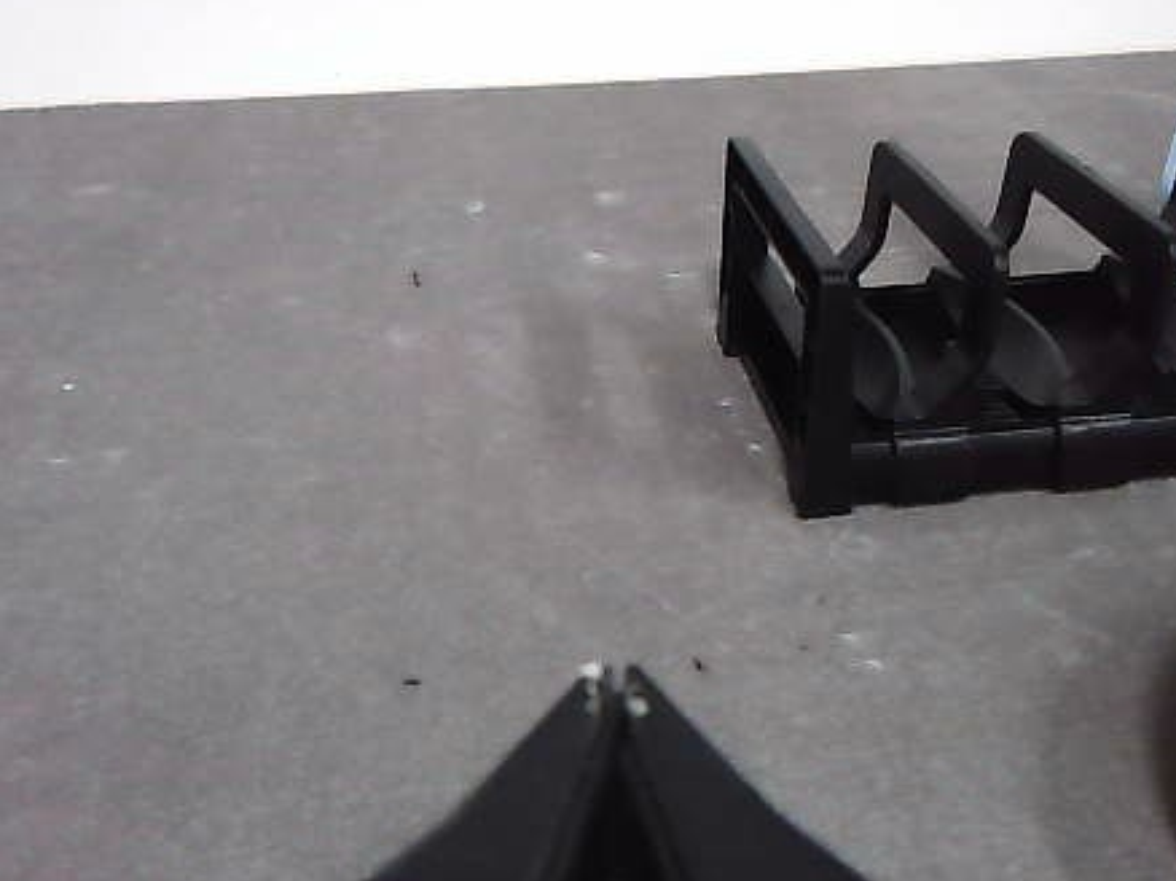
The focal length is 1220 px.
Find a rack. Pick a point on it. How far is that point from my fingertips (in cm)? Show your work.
Where the fingertips would meet: pixel (624, 754), depth ≈ 12.3 cm
Rack: pixel (954, 385), depth ≈ 36.9 cm
Forward = object depth − fingertip depth = 36.9 − 12.3 = 24.6 cm
Right of the fingertips ≈ 10.2 cm
Down from the fingertips ≈ -5.3 cm
Straight-line distance = √(forward² + right² + down²) = √(24.6² + 10.2² + (-5.3)²) = 27.2 cm
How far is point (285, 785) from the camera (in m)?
0.277
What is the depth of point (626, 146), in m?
0.653
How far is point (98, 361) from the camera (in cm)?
45.0
